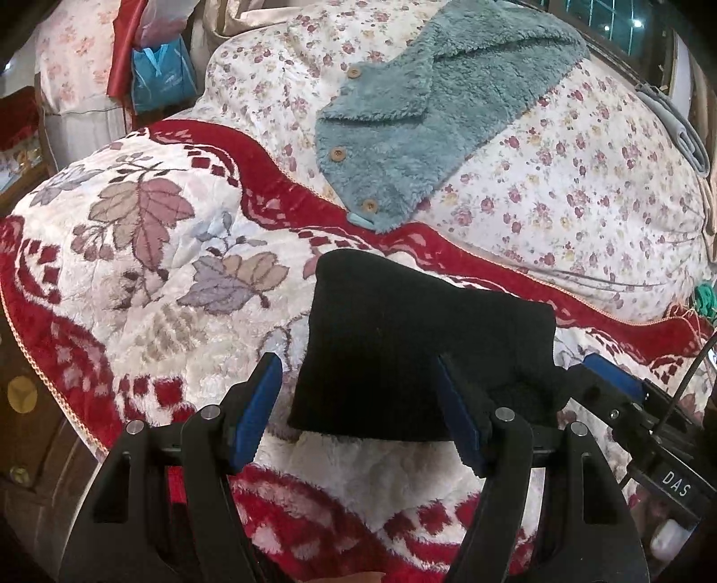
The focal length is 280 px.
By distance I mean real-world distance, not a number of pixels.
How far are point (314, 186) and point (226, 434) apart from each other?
0.495 m

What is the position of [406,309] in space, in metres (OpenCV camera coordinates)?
(0.037, 0.011, 0.192)

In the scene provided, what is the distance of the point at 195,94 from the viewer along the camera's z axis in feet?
2.009

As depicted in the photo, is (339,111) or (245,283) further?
(339,111)

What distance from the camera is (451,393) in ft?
0.314

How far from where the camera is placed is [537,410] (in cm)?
16.2

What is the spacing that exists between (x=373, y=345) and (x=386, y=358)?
0.011 m

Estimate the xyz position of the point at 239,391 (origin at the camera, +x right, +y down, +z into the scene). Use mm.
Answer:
(-40, 34, 85)

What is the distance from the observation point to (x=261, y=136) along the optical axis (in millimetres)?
486

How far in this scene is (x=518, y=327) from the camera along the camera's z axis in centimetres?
20.3

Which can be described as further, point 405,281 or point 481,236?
point 481,236

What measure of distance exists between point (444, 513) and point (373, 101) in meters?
0.572

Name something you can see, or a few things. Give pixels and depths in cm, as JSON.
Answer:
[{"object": "teal fleece garment", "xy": [430, 130], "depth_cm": 40.8}, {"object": "black pants", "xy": [416, 349], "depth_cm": 17.3}]

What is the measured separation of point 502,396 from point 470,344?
45mm

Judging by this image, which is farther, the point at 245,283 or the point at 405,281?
the point at 245,283

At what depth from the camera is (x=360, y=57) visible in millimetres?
409

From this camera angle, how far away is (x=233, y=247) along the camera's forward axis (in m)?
0.357

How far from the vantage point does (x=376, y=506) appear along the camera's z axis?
15.4cm
